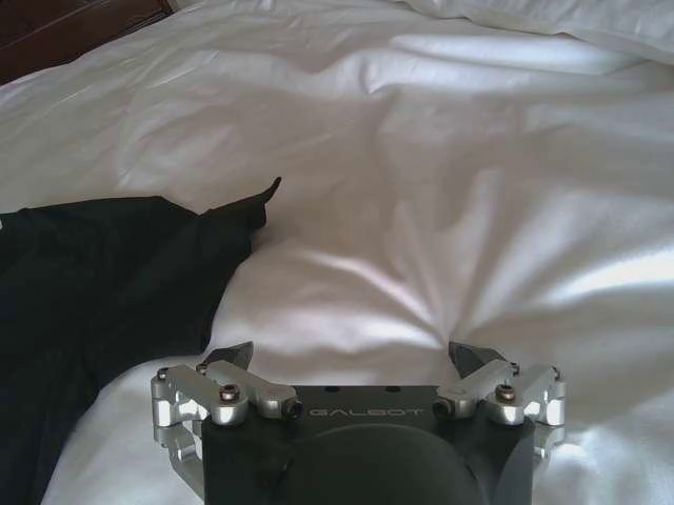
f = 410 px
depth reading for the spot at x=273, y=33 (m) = 0.675
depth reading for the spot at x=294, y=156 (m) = 0.378
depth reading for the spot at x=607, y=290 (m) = 0.189
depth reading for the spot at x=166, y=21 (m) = 1.190
